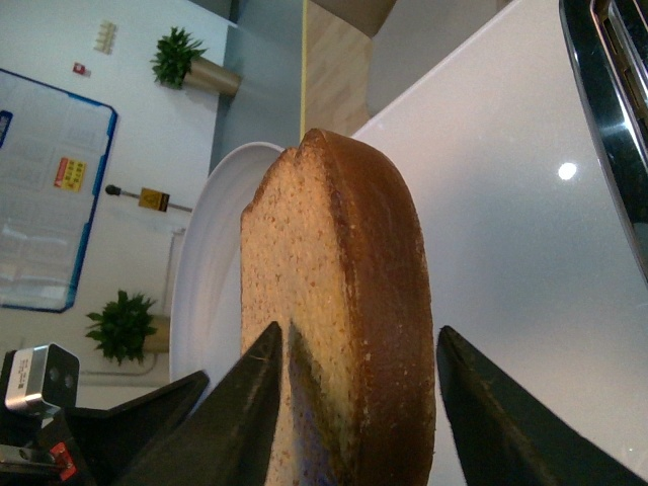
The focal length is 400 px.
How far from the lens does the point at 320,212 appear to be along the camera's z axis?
0.309 ft

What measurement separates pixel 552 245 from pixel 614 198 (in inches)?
8.96

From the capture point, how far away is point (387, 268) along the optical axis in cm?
8.3

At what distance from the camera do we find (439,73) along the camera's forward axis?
0.56 m

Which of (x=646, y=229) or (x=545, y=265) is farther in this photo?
(x=545, y=265)

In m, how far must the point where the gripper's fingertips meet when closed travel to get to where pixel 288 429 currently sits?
0.03

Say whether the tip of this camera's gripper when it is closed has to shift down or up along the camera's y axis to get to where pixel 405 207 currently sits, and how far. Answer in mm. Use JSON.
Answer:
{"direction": "up", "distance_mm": 32}

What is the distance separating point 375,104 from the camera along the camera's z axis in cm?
116.0

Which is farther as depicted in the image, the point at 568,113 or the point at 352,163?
the point at 568,113

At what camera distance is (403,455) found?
80 millimetres

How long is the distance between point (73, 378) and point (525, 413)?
0.981 ft

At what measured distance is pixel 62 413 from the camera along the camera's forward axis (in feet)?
0.77

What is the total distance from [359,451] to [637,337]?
13.01 inches

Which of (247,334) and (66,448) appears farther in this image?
(66,448)

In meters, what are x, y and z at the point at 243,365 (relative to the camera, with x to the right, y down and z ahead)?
(-0.016, 0.023, 0.079)

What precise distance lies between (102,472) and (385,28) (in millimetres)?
1296

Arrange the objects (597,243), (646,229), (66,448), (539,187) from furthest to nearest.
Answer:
1. (539,187)
2. (597,243)
3. (66,448)
4. (646,229)

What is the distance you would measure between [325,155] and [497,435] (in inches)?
2.68

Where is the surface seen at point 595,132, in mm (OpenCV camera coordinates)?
(123, -53, 181)

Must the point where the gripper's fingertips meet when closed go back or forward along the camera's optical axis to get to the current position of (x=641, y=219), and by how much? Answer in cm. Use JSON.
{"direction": "forward", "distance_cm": 5.8}

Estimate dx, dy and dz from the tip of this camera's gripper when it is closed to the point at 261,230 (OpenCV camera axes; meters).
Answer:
(-0.031, -0.029, 0.051)

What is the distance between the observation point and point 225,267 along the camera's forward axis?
0.30 m

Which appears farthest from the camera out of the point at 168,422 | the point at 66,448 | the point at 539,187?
the point at 539,187

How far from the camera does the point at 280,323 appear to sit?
11.8cm

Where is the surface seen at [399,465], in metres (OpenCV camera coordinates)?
(0.015, 0.043, 0.080)

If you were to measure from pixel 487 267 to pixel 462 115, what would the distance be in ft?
0.67

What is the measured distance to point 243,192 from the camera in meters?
0.27
